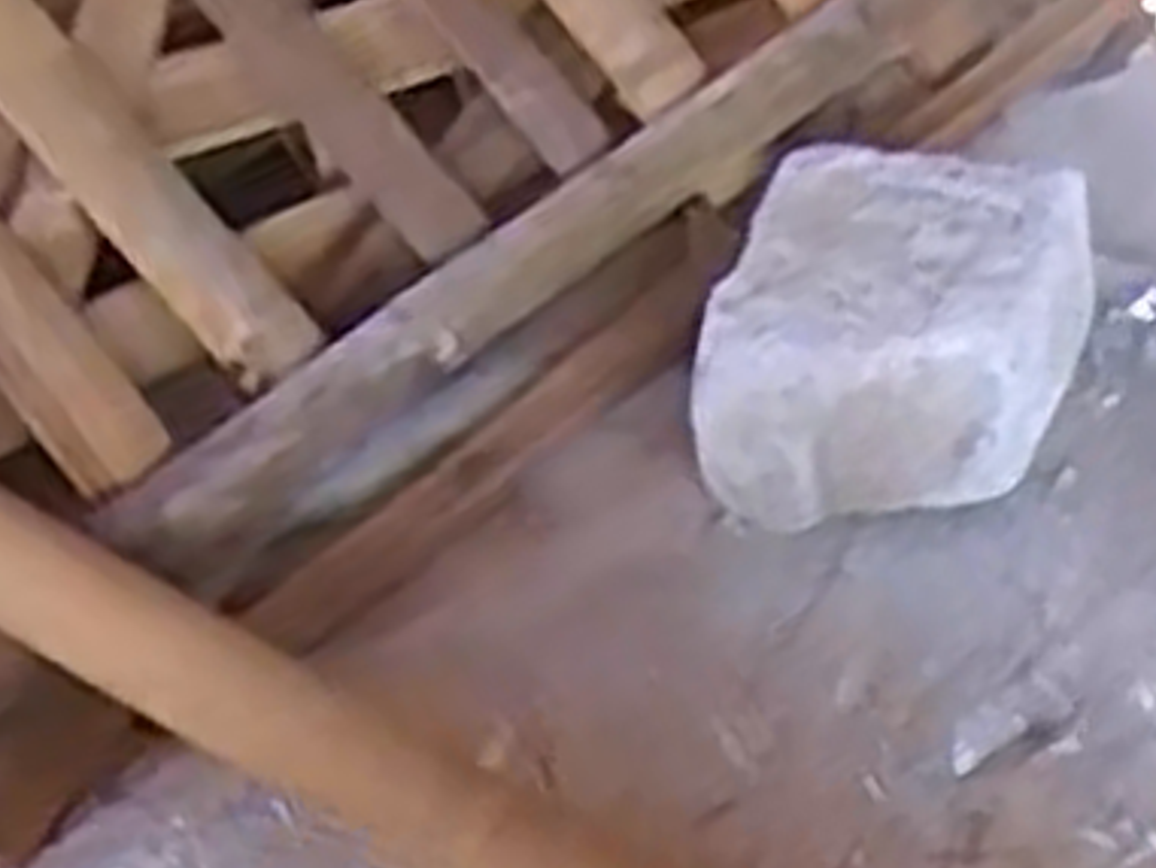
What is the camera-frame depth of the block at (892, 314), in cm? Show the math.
Edges: (695, 339), (1087, 337)
Actual size parallel to the image plane ≈ 13.9 cm
Size in the image = √((1087 - 695)² + (339 - 337)²) = 392 px
Focal length ≈ 2320 px
Depth = focal length · actual size / size in the image = 2320 · 13.9 / 392 = 82.3 cm
